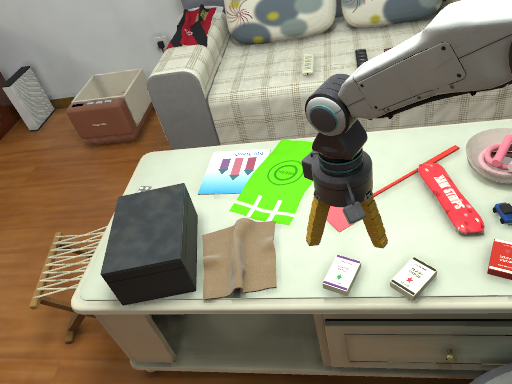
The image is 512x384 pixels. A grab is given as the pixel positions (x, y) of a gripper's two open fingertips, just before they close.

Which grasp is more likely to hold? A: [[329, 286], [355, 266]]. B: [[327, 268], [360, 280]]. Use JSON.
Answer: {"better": "B", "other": "too_narrow"}

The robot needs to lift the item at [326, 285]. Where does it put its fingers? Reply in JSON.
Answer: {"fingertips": [[326, 271], [359, 282]]}

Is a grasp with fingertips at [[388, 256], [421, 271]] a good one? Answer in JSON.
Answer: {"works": false, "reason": "finger_hits_object"}

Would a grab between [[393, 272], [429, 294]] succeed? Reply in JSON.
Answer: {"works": true}

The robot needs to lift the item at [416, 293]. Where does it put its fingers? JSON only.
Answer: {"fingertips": [[398, 270], [430, 289]]}

